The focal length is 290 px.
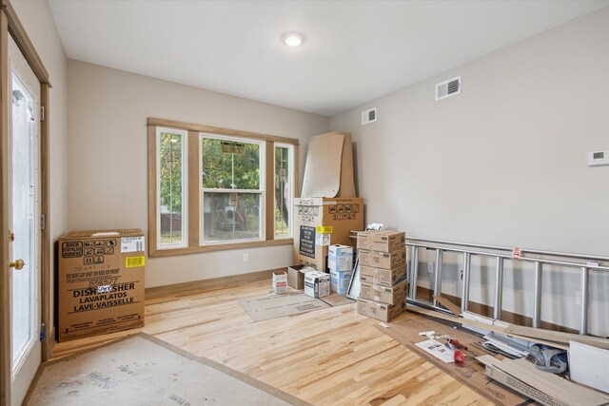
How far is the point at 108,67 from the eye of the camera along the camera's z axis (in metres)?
3.23

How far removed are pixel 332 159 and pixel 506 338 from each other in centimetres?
295

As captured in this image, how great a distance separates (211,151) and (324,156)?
1.67m

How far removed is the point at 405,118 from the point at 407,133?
0.21 m

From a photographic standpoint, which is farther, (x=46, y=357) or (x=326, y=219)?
(x=326, y=219)

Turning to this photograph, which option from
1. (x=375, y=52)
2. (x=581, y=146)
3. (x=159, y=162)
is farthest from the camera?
(x=159, y=162)

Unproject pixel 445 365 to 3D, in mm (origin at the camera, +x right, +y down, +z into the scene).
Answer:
(1036, 1193, 2092)

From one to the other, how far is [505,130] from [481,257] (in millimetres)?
1291

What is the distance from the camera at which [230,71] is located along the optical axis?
3.33 m

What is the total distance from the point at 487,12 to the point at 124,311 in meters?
4.05

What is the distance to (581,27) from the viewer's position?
7.64ft

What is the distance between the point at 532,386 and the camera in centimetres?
174

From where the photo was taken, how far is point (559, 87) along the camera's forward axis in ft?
8.04

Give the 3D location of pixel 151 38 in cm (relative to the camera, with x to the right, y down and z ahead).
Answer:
(-142, -153, 266)

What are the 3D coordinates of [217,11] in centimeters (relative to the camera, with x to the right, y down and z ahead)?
(-69, -152, 227)

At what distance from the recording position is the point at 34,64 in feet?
6.05

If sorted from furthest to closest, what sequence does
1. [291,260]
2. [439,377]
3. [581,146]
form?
[291,260] → [581,146] → [439,377]

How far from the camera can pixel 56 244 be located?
2490 millimetres

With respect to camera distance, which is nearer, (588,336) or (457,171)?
(588,336)

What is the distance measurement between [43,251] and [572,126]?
4.31 meters

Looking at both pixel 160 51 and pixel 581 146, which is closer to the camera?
pixel 581 146

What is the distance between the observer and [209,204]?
3.98m

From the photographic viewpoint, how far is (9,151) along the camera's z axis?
146 cm
